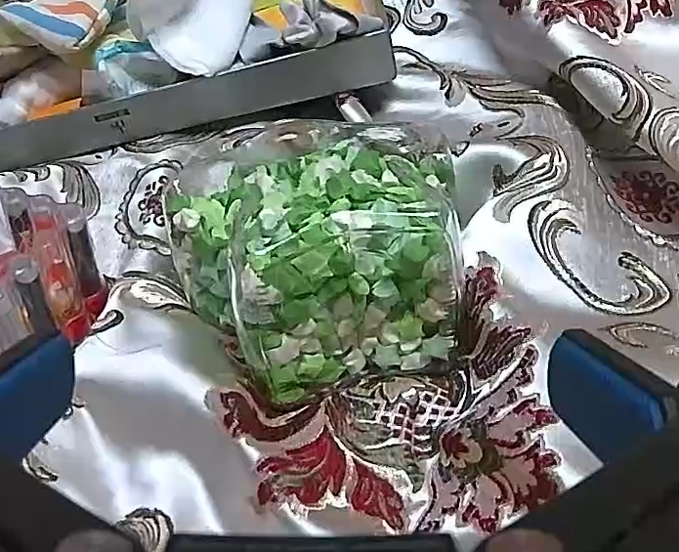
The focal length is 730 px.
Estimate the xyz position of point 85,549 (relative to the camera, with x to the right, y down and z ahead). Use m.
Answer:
(-0.023, 0.025, 0.059)

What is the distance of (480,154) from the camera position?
334 millimetres

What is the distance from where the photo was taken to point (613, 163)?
333mm

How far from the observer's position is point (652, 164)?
31.1 centimetres

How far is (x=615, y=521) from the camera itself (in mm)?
65

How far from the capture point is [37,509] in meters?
0.065

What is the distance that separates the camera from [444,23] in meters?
0.444

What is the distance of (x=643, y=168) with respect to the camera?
1.032 feet

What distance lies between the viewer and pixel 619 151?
12.92 inches

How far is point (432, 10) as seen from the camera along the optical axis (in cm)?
45.5
